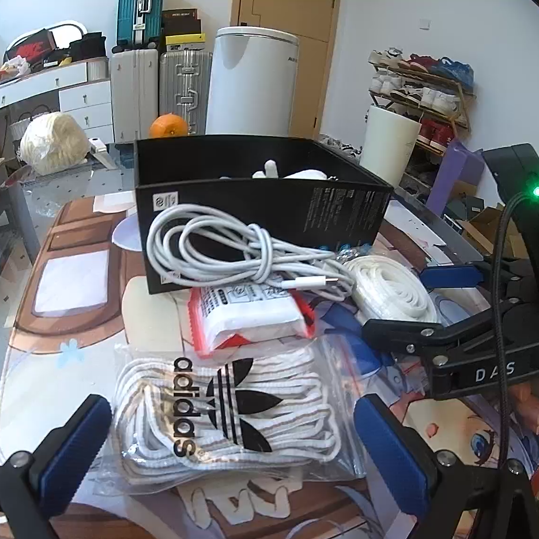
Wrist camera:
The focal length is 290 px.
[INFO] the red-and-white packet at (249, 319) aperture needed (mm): 32
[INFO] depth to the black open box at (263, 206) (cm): 16.1
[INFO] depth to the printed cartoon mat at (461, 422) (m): 0.130
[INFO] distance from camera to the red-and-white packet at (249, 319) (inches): 5.7
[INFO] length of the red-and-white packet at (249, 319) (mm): 68
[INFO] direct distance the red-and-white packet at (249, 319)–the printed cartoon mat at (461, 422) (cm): 15.1
